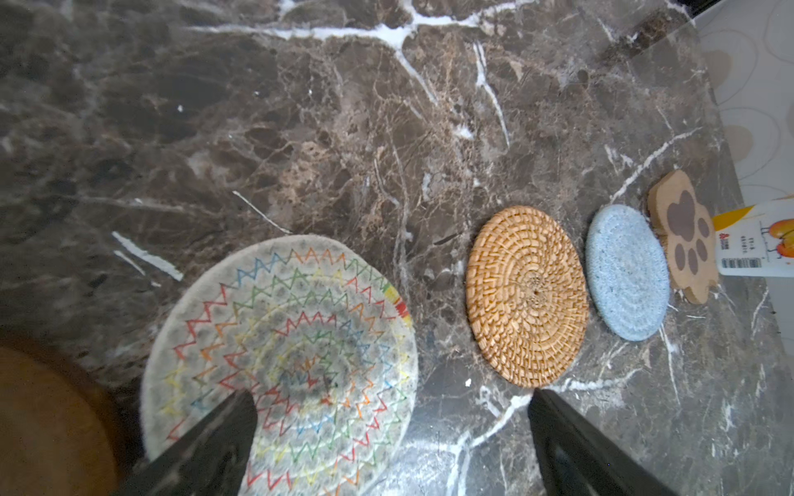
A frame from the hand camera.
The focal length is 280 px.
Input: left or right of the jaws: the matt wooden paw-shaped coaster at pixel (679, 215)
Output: Right.
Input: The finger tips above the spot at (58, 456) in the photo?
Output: Yes.
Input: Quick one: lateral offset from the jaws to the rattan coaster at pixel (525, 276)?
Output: Right by 0.086 m.
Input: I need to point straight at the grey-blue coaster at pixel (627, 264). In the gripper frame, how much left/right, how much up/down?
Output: Right by 0.192 m and down by 0.024 m.
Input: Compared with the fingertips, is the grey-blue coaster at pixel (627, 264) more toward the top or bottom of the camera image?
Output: Top.
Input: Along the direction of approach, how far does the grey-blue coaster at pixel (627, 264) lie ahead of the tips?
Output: 0.132 m.
